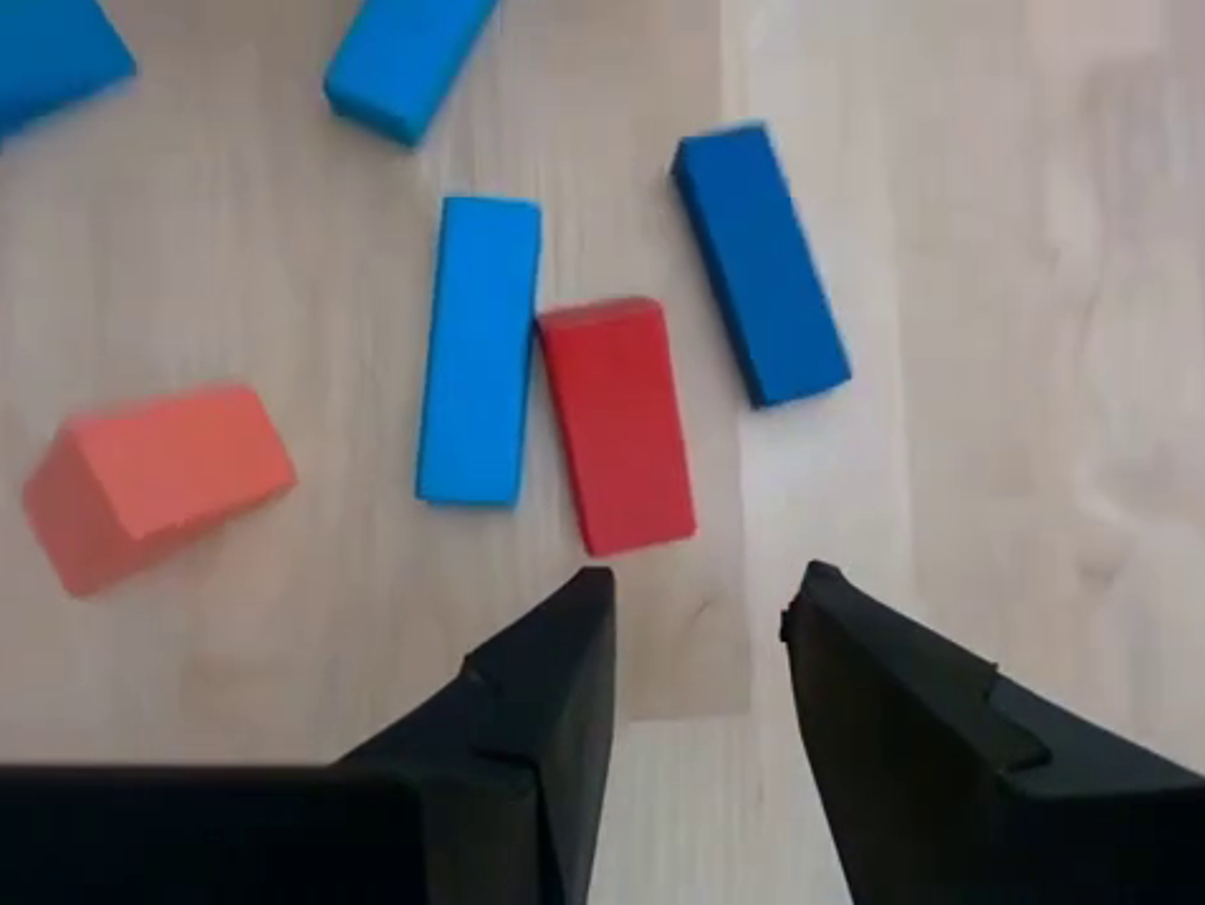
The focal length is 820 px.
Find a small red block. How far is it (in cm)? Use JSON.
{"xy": [165, 463], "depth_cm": 18.2}
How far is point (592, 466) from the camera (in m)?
0.20
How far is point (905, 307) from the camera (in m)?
0.23
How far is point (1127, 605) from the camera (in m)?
0.23
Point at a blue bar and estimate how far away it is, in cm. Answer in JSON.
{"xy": [413, 34], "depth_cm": 20.4}
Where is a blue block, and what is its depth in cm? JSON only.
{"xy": [726, 170], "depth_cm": 21.0}
